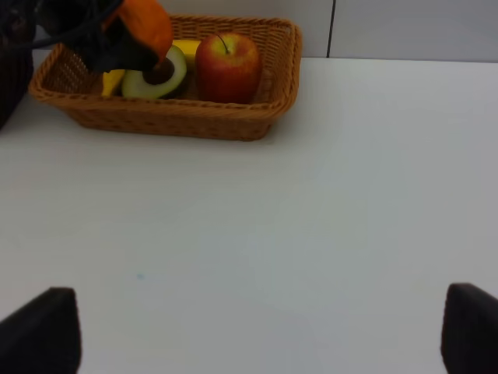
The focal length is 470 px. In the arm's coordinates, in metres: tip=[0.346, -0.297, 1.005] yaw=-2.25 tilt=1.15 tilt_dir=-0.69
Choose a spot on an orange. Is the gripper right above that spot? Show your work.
Orange: at (148, 27)
Where the gripper would land: below the picture
Error right in the picture ≈ -0.092 m
Error up in the picture ≈ 0.389 m
Picture right, in the arm's axes = (cos(yaw), sin(yaw)) = (cos(-2.25), sin(-2.25)) = (-0.628, -0.778)
Picture up, in the arm's axes = (-sin(yaw), cos(yaw)) = (0.778, -0.628)
Move = error right · picture right + error up · picture up = -0.092 · (-0.628, -0.778) + 0.389 · (0.778, -0.628) = (0.360, -0.173) m
Target = tip + move = (0.346, -0.297) + (0.360, -0.173) = (0.706, -0.470) m
Distance to move = √(0.360² + (-0.173)²) = 0.399 m
Lined up (within 0.02 m)? 0.399 ≥ 0.02, so no
